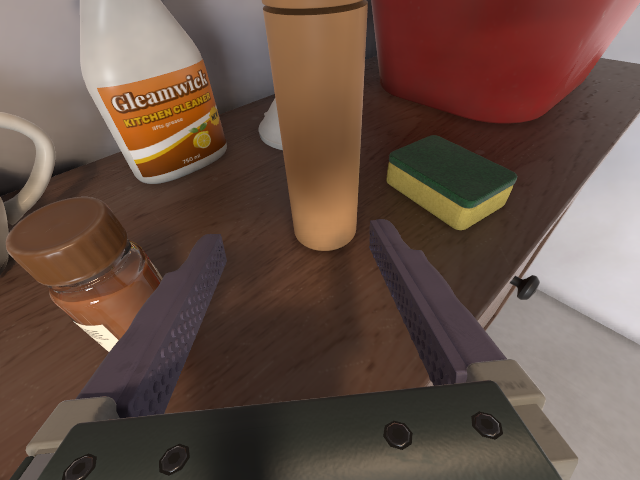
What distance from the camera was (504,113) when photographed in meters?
0.379

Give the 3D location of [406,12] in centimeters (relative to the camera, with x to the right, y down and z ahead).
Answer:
(10.4, -27.3, 37.6)

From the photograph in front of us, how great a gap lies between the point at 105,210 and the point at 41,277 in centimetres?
3.5

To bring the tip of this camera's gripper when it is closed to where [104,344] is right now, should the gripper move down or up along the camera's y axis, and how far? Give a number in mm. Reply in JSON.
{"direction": "down", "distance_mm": 54}

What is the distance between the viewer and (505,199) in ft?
0.894

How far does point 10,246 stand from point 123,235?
3.8 centimetres

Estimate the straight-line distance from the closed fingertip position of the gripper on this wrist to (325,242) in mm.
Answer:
77

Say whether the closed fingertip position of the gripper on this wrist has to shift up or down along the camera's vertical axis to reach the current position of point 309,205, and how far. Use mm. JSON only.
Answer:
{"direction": "up", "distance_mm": 25}

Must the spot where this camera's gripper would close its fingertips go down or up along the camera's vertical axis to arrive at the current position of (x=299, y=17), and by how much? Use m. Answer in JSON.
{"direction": "up", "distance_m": 0.101}

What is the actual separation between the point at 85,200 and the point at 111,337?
6.8 centimetres

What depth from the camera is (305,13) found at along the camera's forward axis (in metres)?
0.141

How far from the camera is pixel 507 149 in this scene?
1.149 ft

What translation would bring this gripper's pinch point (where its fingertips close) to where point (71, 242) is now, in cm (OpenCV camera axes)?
(-8.5, 0.1, -4.6)

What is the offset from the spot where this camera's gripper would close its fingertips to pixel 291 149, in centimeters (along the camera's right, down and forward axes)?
(-0.6, -5.7, 2.7)

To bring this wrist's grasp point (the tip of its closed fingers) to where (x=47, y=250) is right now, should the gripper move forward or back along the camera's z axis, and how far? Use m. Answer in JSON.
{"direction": "back", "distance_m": 0.048}

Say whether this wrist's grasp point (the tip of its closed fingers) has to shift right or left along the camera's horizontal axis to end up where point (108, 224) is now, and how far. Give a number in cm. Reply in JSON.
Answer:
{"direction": "left", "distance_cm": 7.8}

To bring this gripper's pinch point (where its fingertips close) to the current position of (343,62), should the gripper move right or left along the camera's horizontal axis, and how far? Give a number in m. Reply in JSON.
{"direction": "right", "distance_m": 0.024}

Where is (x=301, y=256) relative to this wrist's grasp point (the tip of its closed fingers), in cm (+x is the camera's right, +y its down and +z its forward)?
(-0.3, 1.3, 8.3)

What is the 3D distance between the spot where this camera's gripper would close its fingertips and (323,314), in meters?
0.069

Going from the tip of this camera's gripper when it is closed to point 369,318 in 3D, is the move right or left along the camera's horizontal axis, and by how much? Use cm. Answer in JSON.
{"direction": "right", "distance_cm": 4.5}
